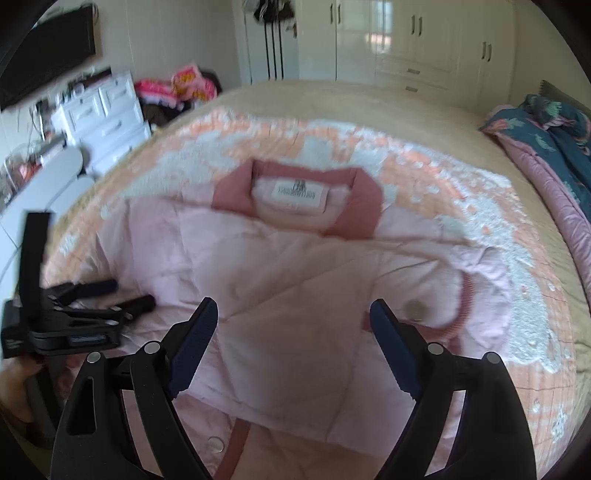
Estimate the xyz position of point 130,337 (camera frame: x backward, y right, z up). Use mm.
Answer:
(-139, -135, -78)

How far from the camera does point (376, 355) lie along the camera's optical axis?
0.139 m

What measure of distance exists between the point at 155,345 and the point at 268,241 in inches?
5.22

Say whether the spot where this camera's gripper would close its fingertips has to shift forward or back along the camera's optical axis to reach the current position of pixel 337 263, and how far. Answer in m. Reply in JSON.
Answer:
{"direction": "forward", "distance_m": 0.056}

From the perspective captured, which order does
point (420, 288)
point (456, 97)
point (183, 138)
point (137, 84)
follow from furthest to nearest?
1. point (456, 97)
2. point (137, 84)
3. point (183, 138)
4. point (420, 288)

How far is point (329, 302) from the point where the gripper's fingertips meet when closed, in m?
0.041

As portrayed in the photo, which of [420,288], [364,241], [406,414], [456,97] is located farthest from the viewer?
[456,97]

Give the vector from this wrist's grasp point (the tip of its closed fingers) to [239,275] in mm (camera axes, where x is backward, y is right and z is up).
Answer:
(-39, -42, 11)

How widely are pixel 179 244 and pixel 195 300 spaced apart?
0.202ft

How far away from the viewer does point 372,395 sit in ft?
0.385

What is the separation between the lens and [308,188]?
1.043 feet

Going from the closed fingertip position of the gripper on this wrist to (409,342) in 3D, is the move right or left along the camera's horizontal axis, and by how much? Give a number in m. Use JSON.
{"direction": "right", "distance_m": 0.043}

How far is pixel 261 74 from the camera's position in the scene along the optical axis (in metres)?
2.491

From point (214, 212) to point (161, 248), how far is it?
0.066 meters

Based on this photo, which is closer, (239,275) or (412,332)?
(412,332)

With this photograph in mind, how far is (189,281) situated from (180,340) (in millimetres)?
100

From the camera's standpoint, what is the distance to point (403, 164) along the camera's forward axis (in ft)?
1.350

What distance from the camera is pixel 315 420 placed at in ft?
0.370

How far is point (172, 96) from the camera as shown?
1.217 m

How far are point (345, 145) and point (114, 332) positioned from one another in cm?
50.6

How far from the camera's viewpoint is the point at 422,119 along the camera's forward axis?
2.263 feet

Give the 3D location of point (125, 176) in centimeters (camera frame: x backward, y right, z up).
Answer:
(-42.8, -41.7, 16.3)

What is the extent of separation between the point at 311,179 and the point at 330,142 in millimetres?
197

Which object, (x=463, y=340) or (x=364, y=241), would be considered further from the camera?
(x=364, y=241)

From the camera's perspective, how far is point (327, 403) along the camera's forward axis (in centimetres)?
11.8

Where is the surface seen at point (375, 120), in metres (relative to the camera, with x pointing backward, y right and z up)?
(-0.614, 0.260, 0.388)

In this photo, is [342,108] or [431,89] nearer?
[342,108]
